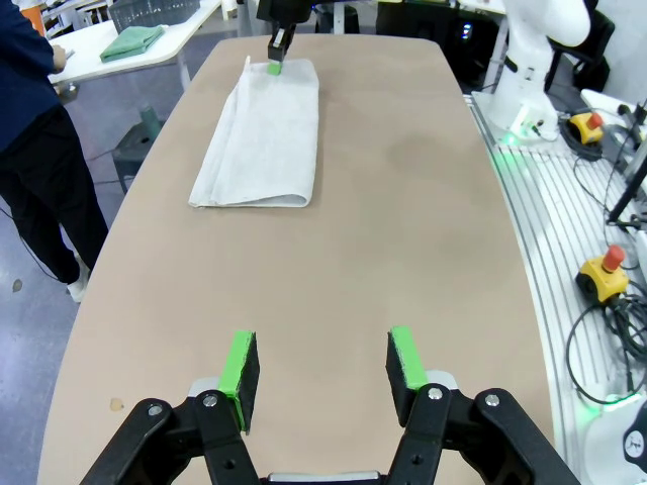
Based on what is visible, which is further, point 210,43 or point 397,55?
point 210,43

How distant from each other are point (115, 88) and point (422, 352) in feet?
10.432

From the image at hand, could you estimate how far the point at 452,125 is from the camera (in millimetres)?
622

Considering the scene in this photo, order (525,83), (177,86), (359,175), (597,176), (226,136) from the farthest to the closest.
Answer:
(177,86) > (597,176) > (525,83) > (226,136) > (359,175)

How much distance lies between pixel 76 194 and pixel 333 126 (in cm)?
84.7

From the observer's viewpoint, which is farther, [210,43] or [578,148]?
[210,43]

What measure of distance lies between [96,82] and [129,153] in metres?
2.166

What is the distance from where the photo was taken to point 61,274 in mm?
1219

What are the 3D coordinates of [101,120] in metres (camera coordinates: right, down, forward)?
(-1.637, -0.952, 2.266)

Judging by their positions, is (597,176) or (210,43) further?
(210,43)

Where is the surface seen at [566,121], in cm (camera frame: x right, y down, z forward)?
(69.5, -36.2, 83.8)

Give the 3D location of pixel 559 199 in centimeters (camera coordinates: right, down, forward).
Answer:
(53.9, -11.2, 70.8)

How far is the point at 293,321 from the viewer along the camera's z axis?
0.410m

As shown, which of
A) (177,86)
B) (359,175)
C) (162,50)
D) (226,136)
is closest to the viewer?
(359,175)

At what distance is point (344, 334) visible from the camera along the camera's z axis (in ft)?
1.312

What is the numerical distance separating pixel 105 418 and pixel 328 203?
1.326 feet

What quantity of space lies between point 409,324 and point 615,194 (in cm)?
76.4

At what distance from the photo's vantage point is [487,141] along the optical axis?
81.1cm

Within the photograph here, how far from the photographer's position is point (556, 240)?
0.641 m

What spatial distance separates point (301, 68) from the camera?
0.702 metres

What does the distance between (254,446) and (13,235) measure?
7.297ft

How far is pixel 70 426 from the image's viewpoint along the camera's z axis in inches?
12.84

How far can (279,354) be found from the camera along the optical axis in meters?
0.388
